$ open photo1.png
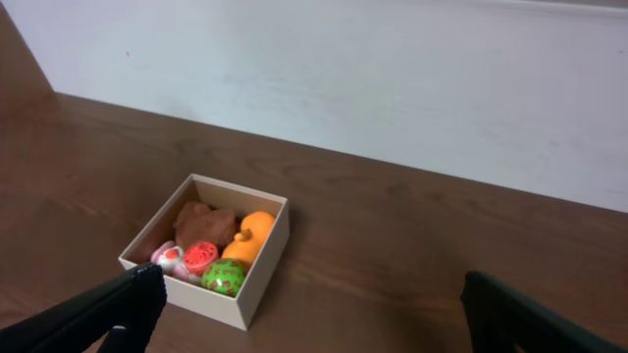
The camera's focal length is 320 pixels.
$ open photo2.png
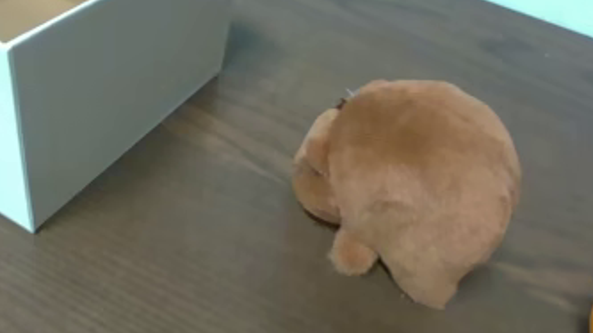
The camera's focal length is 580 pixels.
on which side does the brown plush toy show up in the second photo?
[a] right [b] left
[a]

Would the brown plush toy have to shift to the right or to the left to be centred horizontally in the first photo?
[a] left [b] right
[b]

